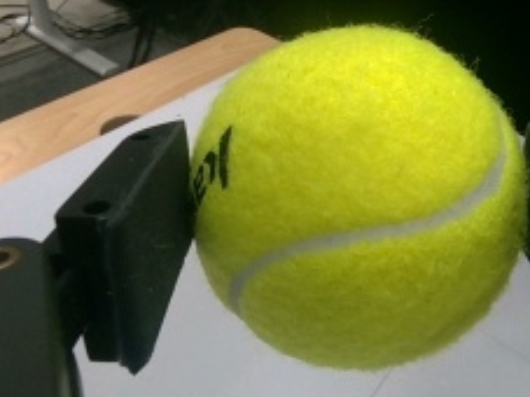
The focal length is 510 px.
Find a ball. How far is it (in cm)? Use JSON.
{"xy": [358, 194], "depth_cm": 8.3}
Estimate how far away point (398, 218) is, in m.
0.084
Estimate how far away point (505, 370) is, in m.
0.312
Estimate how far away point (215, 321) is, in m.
0.308
